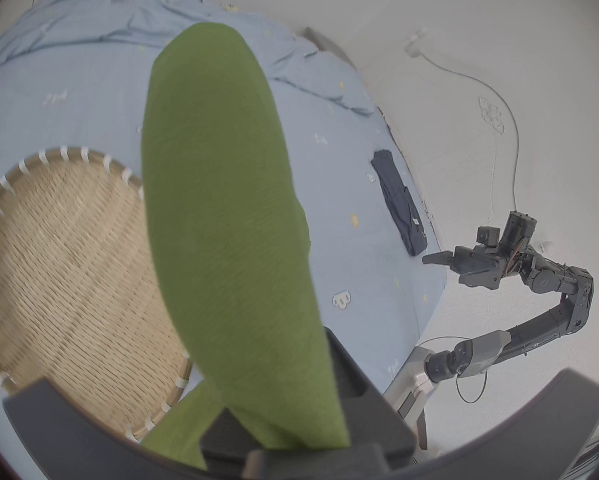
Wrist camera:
* **camera range to point column 389, row 241:** 54.6cm
* **camera range to point column 339, row 62:** 65.2cm
* **camera range to point column 411, row 255:** 61.1cm
* **camera range to point column 395, row 329:** 44.7cm
